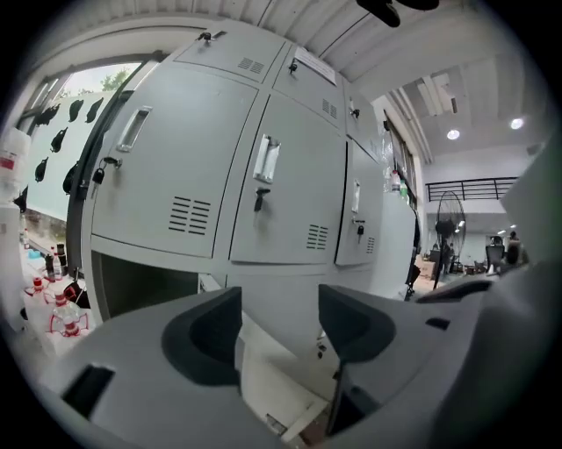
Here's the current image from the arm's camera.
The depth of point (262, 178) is 25.1cm.
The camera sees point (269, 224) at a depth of 26.5cm.
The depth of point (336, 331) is 6.2cm.
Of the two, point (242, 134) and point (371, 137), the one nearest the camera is point (242, 134).
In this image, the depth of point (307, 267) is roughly 31.7cm.
